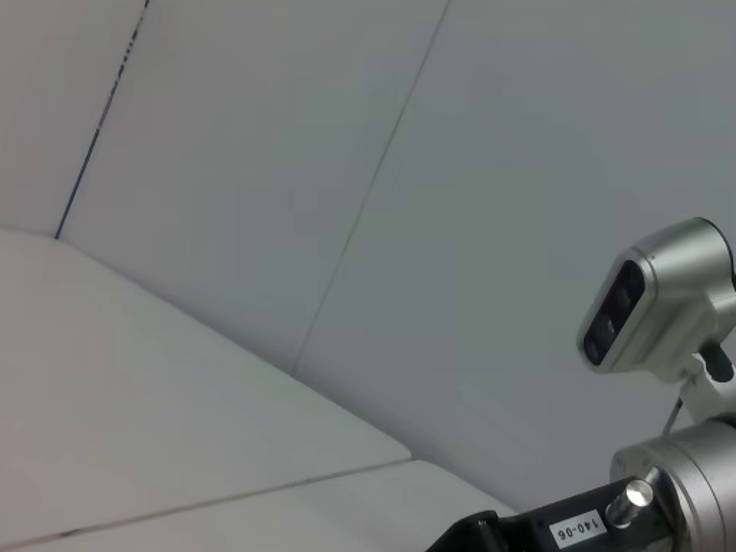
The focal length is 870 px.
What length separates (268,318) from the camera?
103.4cm

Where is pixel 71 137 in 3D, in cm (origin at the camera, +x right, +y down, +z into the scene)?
(-37.6, -17.6, 110.9)

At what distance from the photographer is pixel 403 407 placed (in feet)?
3.117

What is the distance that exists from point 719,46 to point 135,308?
0.664m

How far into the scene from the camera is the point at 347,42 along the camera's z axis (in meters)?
1.013

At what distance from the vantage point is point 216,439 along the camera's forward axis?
0.713 m

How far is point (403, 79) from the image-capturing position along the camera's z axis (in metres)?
0.981

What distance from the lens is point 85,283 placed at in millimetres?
1002

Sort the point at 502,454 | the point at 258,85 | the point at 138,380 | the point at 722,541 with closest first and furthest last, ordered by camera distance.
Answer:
the point at 722,541 < the point at 138,380 < the point at 502,454 < the point at 258,85

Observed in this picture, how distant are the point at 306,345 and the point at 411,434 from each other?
163mm

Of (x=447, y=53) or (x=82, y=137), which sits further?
(x=82, y=137)

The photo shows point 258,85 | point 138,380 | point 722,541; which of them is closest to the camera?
point 722,541

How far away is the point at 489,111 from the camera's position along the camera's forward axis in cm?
93.2

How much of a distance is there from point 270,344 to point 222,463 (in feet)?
1.192

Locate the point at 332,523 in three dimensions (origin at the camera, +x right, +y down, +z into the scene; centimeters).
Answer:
(-2.6, 18.3, 64.9)

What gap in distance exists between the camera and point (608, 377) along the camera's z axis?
85.5 cm

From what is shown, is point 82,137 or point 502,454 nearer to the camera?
point 502,454

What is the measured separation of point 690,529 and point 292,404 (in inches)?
21.48

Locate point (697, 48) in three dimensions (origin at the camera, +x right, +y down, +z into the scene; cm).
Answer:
(31.3, -21.7, 84.2)

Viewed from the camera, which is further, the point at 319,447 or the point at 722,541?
the point at 319,447

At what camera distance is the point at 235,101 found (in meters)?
1.067

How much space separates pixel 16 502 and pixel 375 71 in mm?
652

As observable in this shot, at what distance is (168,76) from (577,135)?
522 mm
